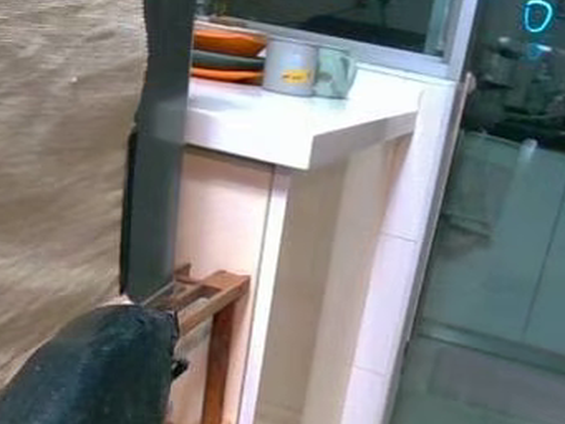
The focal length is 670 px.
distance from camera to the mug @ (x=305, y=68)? 987 mm
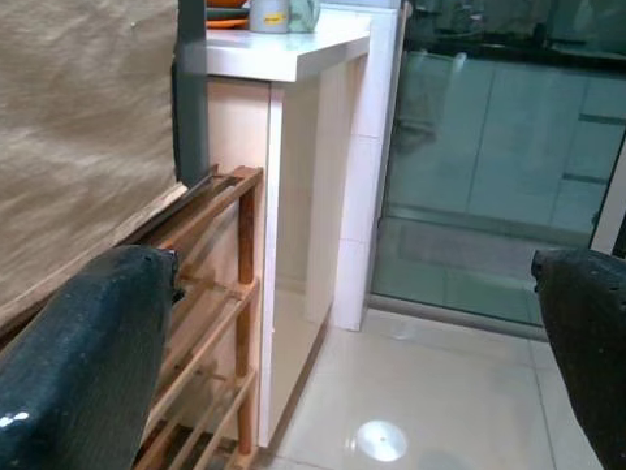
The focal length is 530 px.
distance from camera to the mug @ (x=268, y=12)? 958 mm
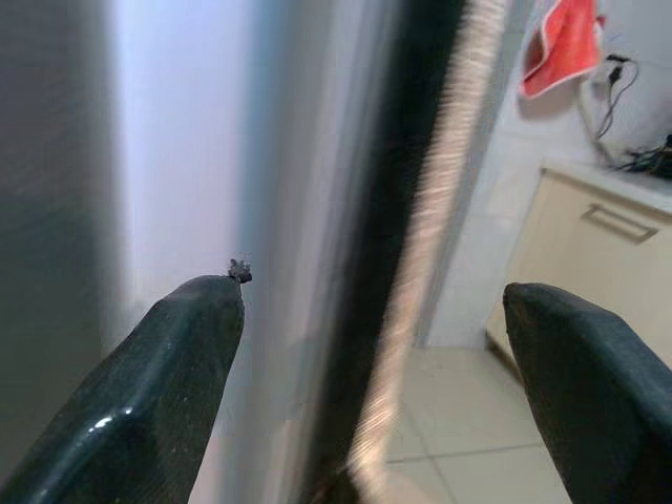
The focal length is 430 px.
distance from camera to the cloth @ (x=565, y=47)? 943 mm
